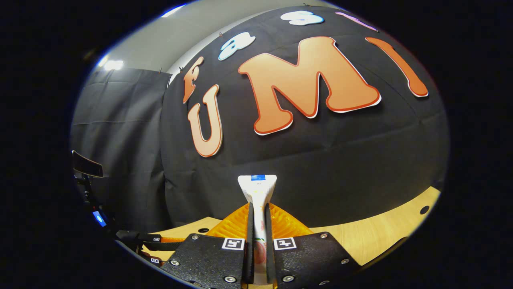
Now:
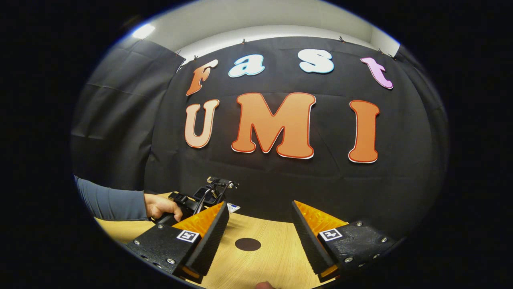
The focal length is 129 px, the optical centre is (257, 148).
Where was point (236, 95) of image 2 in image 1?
[236, 69]
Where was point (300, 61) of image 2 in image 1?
[288, 21]
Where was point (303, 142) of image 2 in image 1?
[358, 82]
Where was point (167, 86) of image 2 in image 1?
[163, 104]
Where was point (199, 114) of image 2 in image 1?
[202, 112]
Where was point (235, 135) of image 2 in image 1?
[255, 112]
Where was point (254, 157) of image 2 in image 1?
[296, 133]
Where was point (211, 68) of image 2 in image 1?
[198, 66]
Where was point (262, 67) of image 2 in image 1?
[252, 37]
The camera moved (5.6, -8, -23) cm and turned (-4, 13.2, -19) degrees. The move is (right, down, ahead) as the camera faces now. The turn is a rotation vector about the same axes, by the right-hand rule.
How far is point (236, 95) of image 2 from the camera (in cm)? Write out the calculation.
In image 1: (236, 69)
Lens distortion: too large to triangulate
Depth by eye ≈ 58.1 cm
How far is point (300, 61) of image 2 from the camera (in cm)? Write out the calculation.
In image 1: (288, 21)
Lens distortion: too large to triangulate
Depth by eye ≈ 48.3 cm
